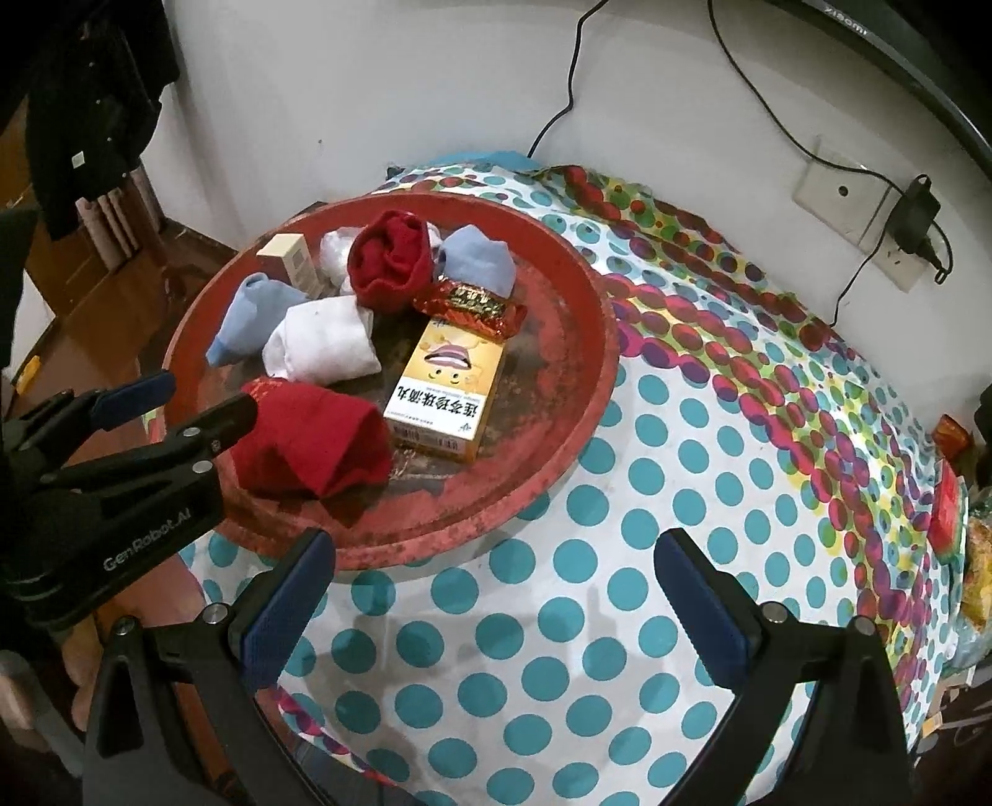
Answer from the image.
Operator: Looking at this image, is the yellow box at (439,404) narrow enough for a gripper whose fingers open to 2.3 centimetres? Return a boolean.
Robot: False
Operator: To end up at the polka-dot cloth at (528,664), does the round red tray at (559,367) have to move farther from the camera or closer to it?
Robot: closer
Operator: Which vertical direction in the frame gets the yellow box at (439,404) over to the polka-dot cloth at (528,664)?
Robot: down
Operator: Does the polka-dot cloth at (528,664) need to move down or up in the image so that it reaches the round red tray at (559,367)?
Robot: up
